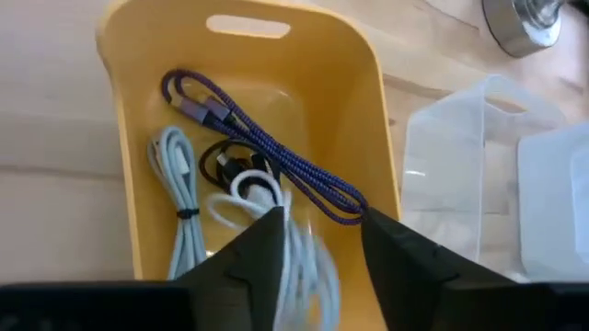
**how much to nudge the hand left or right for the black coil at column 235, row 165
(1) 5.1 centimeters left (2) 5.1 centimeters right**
(1)

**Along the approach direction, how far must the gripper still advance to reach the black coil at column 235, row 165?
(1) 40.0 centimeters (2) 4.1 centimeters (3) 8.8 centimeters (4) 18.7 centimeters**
(3)

